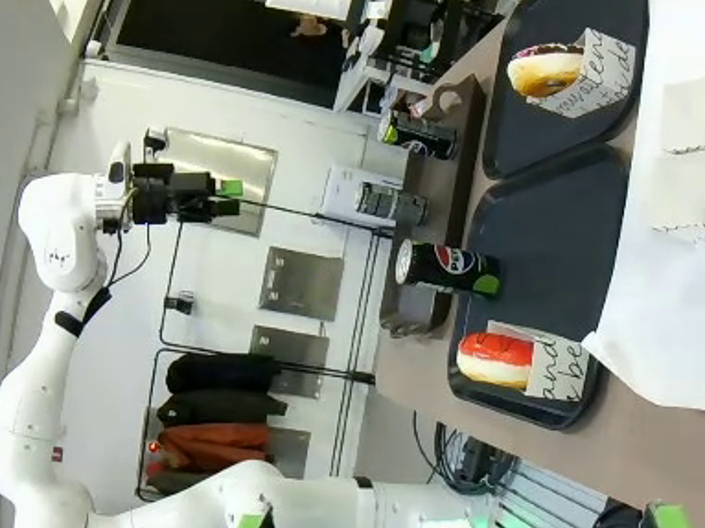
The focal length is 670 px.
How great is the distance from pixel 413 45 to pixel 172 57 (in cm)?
204.4

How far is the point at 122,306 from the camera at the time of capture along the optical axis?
4205 mm

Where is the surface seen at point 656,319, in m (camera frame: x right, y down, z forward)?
(0.206, 0.035, 0.421)

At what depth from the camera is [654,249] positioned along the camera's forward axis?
1.427ft

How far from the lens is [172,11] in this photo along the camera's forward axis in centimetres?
451.6

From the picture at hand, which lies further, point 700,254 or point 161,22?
point 161,22

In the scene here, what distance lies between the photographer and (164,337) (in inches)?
166.73

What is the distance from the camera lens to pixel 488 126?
87.2 centimetres

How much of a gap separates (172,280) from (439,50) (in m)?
2.273

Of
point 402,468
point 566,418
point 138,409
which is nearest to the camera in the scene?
point 566,418

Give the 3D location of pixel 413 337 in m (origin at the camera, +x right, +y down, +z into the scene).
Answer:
(0.093, 0.113, 1.018)

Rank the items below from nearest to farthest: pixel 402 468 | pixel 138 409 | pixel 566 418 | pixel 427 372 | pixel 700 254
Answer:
pixel 700 254 → pixel 566 418 → pixel 427 372 → pixel 402 468 → pixel 138 409

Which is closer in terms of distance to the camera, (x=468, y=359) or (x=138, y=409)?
(x=468, y=359)

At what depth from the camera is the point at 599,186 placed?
0.583 meters

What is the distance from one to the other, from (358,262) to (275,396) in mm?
1056

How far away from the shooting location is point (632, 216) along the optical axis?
452 millimetres

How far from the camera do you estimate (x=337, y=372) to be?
429.8 centimetres

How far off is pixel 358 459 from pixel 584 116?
3.908 m

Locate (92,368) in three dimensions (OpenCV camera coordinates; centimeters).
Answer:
(-171.6, 64.5, 412.5)

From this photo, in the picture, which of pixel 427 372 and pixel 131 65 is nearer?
pixel 427 372

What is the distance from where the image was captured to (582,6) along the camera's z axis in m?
0.684

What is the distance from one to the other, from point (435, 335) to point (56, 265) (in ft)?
1.819

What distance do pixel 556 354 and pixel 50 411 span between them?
2.546ft
